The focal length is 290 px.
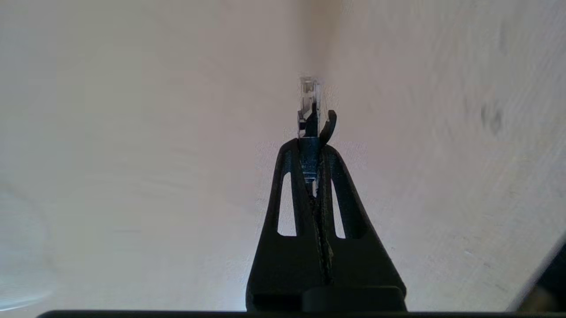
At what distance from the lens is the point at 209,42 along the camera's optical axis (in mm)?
140

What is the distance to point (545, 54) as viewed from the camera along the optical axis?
125 millimetres

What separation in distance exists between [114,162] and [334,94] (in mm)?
133

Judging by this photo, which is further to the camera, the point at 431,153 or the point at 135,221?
the point at 135,221

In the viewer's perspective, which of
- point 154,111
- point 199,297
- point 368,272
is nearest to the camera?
point 368,272

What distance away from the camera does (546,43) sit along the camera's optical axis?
124 millimetres

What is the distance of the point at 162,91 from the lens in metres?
0.15

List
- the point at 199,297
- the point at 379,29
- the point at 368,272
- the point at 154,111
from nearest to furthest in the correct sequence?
the point at 368,272, the point at 379,29, the point at 154,111, the point at 199,297

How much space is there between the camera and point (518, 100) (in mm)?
133

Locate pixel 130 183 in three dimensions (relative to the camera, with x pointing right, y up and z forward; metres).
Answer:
(-0.094, -0.013, 0.176)

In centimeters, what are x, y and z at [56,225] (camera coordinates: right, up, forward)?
(-15.5, -4.3, 19.5)

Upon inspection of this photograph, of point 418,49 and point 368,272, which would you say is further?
point 418,49

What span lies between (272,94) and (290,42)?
2.6 cm

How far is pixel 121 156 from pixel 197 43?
0.267 ft

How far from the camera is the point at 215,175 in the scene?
0.17 metres

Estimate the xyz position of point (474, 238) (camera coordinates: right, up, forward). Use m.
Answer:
(0.108, -0.043, 0.163)

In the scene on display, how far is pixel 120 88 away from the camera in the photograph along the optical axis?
0.15 metres

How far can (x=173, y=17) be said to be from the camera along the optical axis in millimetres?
137

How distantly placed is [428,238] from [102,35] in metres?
0.21

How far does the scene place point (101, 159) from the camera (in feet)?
0.56

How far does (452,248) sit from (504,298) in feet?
0.17

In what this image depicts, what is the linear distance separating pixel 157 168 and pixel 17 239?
0.13 metres

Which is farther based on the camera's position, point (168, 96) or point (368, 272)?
point (168, 96)
